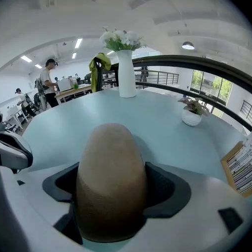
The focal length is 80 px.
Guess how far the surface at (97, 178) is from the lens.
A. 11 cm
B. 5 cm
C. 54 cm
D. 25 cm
B
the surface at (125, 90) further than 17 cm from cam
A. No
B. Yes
B
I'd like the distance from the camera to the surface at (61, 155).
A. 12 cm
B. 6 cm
A
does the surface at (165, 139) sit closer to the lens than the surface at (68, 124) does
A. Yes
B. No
A
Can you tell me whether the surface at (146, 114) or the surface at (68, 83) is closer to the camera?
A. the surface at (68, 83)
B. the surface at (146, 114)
B
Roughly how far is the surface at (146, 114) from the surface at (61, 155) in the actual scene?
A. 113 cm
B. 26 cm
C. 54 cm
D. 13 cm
B
